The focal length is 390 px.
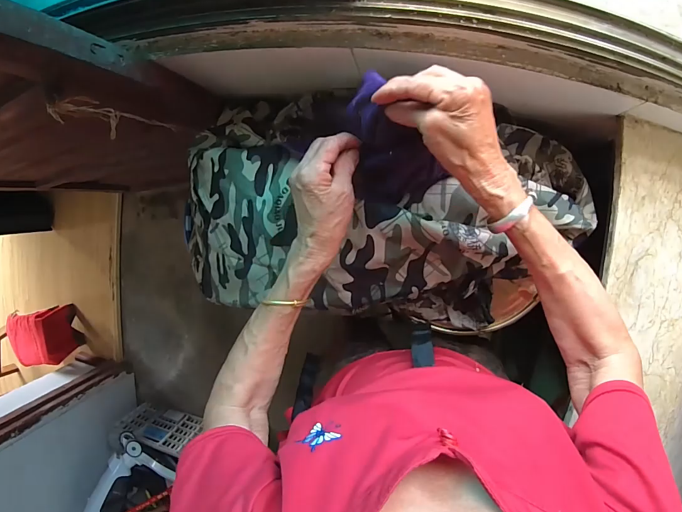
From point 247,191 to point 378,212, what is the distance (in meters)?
0.180

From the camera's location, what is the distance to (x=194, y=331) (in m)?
1.457

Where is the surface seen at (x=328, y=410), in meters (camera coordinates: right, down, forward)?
(-0.011, 0.133, 0.316)

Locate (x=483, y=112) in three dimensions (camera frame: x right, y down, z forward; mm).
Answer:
(111, -111, 273)

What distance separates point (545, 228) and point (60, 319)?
1811 mm

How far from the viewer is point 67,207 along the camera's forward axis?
1443 mm

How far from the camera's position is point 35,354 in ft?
4.145

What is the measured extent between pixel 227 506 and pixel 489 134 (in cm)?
34.1

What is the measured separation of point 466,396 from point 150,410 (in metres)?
1.595

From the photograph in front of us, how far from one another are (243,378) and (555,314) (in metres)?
0.307

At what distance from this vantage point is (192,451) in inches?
11.84

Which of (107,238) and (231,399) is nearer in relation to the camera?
(231,399)

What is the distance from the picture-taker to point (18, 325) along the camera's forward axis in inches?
50.63

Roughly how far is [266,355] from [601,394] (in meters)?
0.318

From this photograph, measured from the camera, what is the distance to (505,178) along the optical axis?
0.287 m

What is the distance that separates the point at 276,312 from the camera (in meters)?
0.388

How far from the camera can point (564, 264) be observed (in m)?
0.282

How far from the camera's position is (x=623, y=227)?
0.380m

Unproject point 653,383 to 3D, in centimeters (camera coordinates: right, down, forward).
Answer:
(43.7, 18.3, 39.2)
